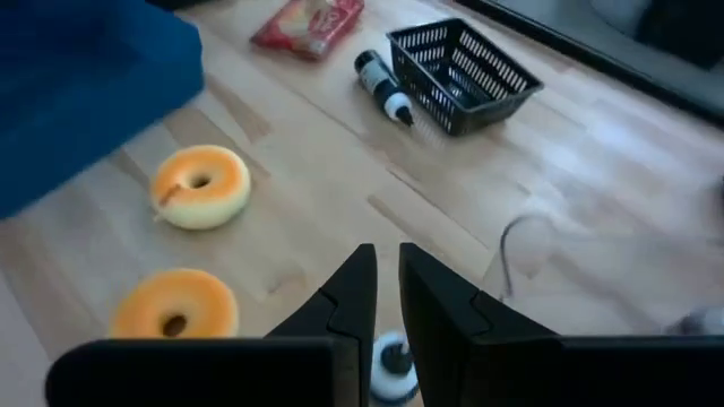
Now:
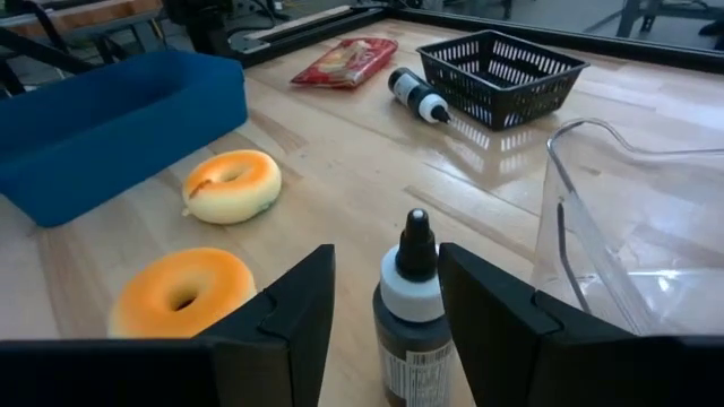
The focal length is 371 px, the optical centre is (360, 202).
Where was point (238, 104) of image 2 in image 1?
[194, 73]
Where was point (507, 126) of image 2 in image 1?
[463, 133]
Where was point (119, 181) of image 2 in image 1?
[70, 167]
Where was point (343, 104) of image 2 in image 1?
[306, 79]
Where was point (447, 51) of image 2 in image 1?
[416, 36]
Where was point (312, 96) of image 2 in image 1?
[273, 62]
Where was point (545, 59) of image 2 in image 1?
[506, 67]
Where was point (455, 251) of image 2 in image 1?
on the gripper
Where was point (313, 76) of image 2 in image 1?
[275, 38]
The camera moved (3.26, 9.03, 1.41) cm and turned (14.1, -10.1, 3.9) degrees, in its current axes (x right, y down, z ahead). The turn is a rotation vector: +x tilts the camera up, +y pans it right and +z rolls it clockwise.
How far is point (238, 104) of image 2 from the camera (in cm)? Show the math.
In image 1: (194, 73)
Lens distortion: small
Corrected for the turn = (194, 73) rotated by (-14.1, 10.1, -3.9) degrees = (269, 182)
Disparity in y = 182 − 104 = 78 px
Pixels from centre = 182 − 202 = -20 px
Depth = (focal length × move down − pixels from centre × move ahead) ÷ disparity = (371 × 9.03 − (-20) × 1.41) ÷ 78 = (3350.13 − (-28.2)) ÷ 78 = 3378.33 ÷ 78 = 43.3 cm
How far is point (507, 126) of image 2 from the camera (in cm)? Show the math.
In image 1: (463, 133)
Lens distortion: small
Corrected for the turn = (463, 133) rotated by (-14.1, 10.1, -3.9) degrees = (533, 214)
Disparity in y = 214 − 126 = 88 px
Pixels from centre = 214 − 202 = 12 px
Depth = (focal length × move down − pixels from centre × move ahead) ÷ disparity = (371 × 9.03 − 12 × 1.41) ÷ 88 = (3350.13 − 16.92) ÷ 88 = 3333.21 ÷ 88 = 37.9 cm
